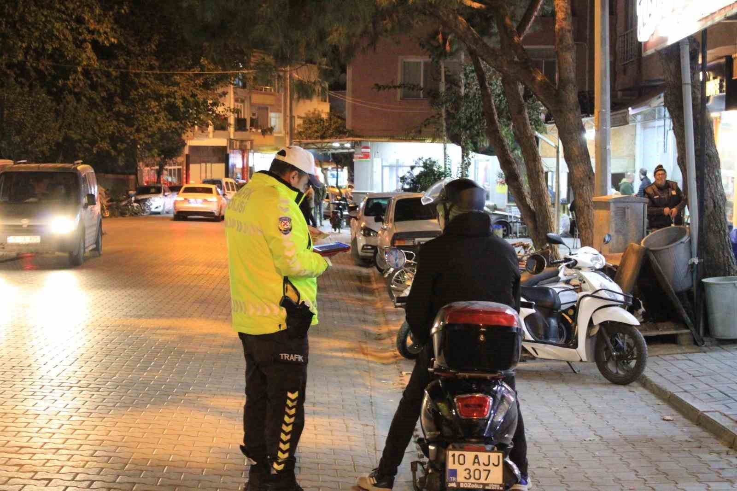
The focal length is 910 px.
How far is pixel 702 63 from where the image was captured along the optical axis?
976 cm

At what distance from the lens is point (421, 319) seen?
194 inches

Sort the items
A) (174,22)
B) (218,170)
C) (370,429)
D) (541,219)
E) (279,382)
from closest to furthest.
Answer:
(279,382) → (370,429) → (541,219) → (174,22) → (218,170)

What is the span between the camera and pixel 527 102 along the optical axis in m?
27.6

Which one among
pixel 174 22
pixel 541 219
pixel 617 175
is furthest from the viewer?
pixel 174 22

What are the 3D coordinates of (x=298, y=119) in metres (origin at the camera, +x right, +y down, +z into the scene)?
(-5.39, -9.72, 70.19)

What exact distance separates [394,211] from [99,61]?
64.7ft

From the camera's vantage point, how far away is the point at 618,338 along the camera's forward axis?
871cm

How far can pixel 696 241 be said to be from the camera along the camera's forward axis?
33.1 feet

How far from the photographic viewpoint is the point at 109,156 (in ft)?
136

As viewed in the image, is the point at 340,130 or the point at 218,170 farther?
the point at 218,170

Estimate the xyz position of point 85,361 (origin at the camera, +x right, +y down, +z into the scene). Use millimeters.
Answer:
(-2865, 1172, 9203)

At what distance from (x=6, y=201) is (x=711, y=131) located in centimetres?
1413

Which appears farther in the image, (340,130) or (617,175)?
(340,130)

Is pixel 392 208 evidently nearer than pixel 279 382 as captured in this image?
No

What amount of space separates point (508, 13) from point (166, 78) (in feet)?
74.6

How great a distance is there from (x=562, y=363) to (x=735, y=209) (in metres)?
8.58

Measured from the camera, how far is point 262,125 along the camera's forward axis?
72.9 m

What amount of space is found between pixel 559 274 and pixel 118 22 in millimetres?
28514

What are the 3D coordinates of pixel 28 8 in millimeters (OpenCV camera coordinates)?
(-11084, -7718, 29672)

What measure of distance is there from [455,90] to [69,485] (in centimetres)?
2506

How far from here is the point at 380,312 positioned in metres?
14.5

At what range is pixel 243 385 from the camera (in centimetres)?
843
